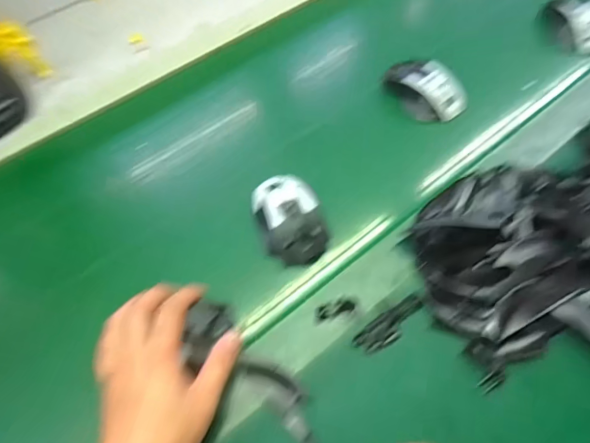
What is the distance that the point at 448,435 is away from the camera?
33.8 centimetres

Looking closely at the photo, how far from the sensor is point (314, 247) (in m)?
0.424

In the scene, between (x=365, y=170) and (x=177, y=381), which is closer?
(x=177, y=381)

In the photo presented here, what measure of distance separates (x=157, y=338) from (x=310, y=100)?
53.8 cm

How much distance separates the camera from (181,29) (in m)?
0.621

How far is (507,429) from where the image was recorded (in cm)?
33.9

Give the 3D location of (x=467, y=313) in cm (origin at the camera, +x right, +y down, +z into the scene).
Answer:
(16.7, 8.9, 37.5)

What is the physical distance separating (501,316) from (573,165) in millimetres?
217

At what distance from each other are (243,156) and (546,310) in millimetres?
464

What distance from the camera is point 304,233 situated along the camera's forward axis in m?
0.416

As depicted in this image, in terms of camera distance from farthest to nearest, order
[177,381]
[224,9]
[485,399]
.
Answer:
[224,9] > [485,399] > [177,381]

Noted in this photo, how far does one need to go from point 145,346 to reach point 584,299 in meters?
0.417

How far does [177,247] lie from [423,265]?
0.327m

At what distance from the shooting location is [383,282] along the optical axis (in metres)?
0.399

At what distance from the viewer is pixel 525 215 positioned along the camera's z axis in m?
0.418

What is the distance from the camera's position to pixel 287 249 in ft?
1.367

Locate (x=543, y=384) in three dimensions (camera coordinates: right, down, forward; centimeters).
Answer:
(22.6, 14.9, 35.3)

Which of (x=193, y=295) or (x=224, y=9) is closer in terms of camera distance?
(x=193, y=295)

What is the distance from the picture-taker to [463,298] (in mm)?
379

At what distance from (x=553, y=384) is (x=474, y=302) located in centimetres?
9.6

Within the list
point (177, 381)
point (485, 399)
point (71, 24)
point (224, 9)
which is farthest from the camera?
point (224, 9)

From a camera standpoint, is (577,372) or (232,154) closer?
(577,372)

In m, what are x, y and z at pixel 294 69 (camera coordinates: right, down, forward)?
(-0.002, -0.271, 0.689)
